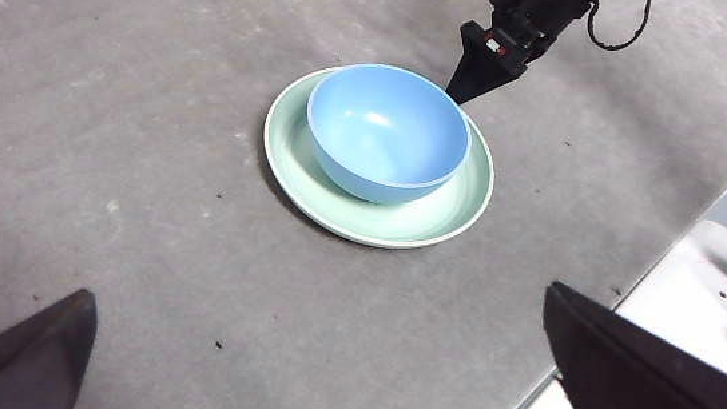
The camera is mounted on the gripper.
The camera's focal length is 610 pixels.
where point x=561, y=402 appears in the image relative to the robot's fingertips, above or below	Below
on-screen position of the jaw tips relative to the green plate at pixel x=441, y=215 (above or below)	Below
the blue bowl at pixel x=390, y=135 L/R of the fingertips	Right
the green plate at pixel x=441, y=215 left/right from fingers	98mm to the right
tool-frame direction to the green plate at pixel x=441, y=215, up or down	Down
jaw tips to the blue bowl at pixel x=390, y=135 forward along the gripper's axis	410mm
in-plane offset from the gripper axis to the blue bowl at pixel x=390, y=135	60mm to the right and 101mm down
